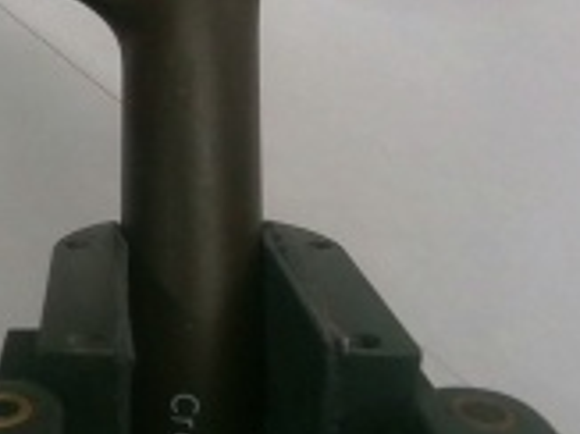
Query: Which lies at a shorter distance from the camera: the spot at x=193, y=172 or the spot at x=574, y=211?
Result: spot at x=193, y=172
Query: Tell me if the spot at x=222, y=133 is beyond 18 centimetres from the camera. Reply YES or NO.
Result: NO
Query: I'd like to know which is nearer the camera: the spot at x=275, y=122 or the handle @ x=197, y=183.
Result: handle @ x=197, y=183
Query: i need the depth for the spot at x=104, y=375
Measure in centimeters. No need to be exact. Leave out the unit.
Result: 7
Query: Which of the spot at x=176, y=293 and the spot at x=69, y=165 is the camera farther from?
Result: spot at x=69, y=165
